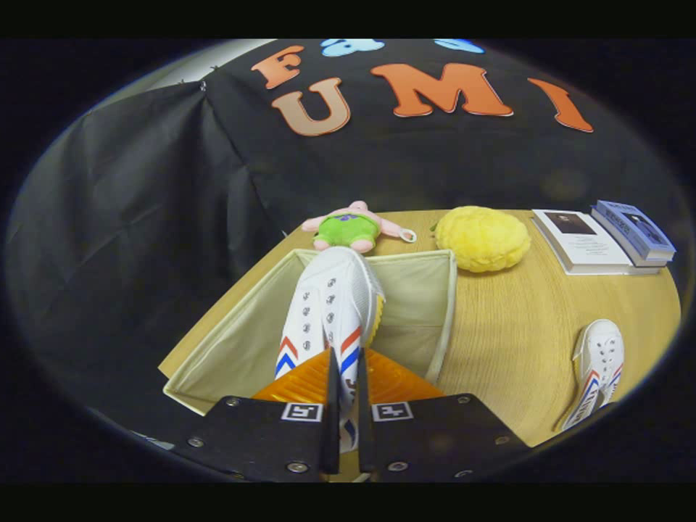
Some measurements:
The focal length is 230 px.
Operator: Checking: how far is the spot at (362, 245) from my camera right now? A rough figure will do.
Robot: 41 cm
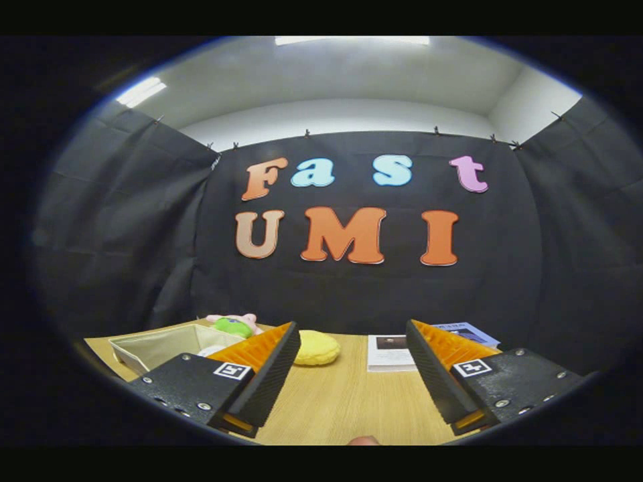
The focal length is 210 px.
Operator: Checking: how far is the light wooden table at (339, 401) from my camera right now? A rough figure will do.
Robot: 25 cm
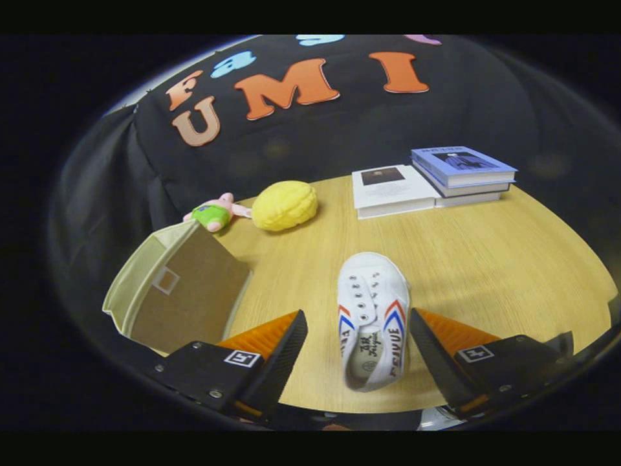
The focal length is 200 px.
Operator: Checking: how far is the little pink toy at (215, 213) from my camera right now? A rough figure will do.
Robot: 49 cm
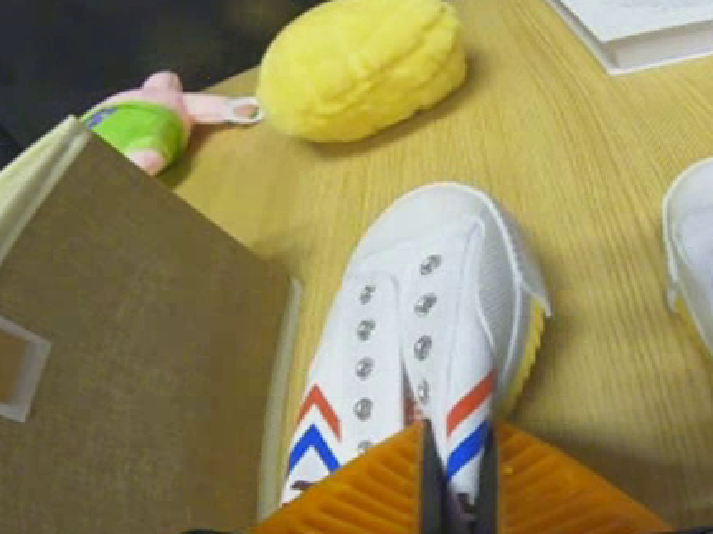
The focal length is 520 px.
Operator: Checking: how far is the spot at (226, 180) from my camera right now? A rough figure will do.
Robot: 40 cm
